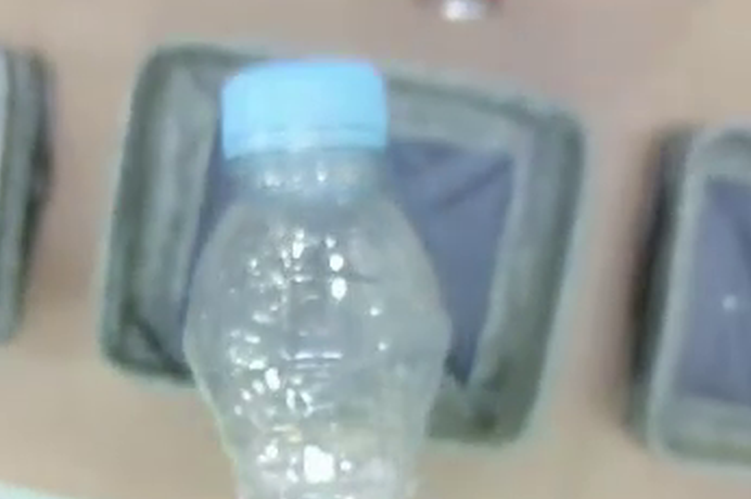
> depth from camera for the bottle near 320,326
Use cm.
13.0 centimetres from the camera.
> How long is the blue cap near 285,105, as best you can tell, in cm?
It comes to about 3.0 centimetres.
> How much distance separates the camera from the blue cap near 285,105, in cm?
The depth is 13.3 centimetres.
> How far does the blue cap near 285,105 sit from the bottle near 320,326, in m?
I'd say 0.039 metres.
